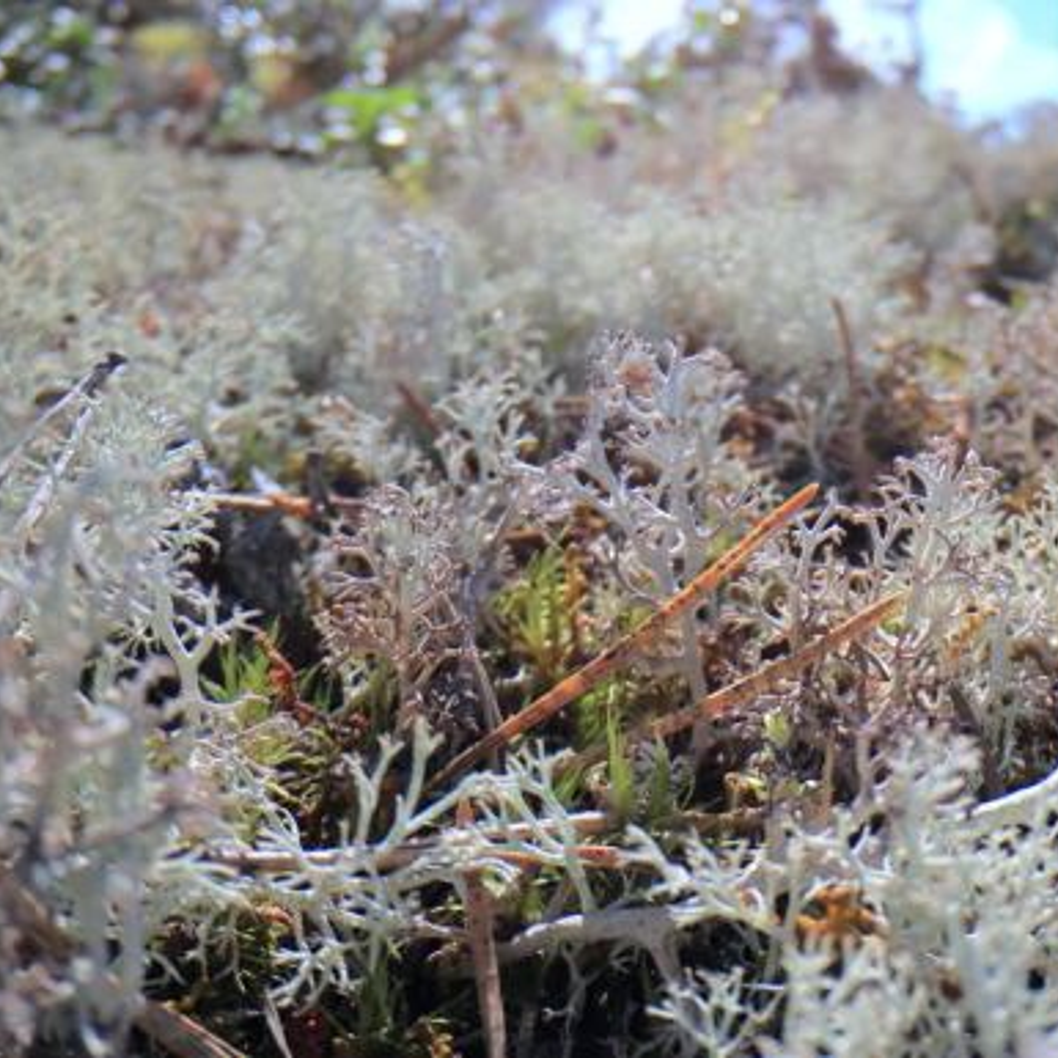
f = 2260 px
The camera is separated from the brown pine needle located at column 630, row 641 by 8 inches.
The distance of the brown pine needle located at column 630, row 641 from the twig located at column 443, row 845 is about 1 inch.
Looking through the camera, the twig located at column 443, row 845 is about 7 inches away.
